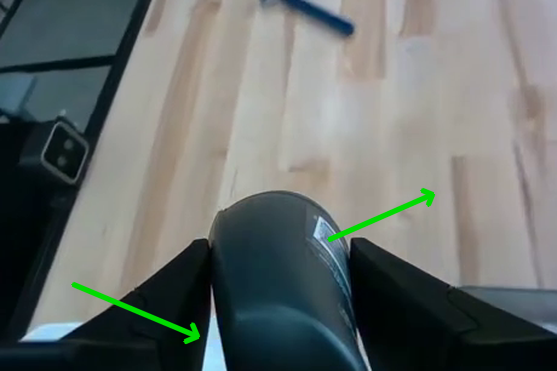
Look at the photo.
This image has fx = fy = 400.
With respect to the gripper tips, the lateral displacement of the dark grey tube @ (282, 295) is 0.4cm to the left.
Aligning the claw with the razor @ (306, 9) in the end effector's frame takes 4.7cm to the right and 9.2cm up.
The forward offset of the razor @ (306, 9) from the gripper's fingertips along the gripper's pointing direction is 34.3cm.
